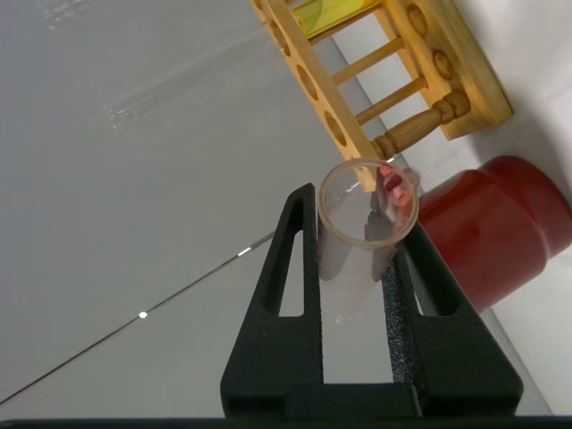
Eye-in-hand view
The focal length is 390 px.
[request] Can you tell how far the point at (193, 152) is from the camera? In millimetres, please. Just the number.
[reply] 422
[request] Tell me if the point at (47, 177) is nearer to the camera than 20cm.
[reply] No
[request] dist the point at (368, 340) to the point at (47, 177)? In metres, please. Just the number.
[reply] 0.394
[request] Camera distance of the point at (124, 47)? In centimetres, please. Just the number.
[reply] 41.3
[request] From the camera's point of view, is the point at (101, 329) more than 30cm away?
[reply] Yes
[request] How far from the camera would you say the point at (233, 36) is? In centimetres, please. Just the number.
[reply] 41.2
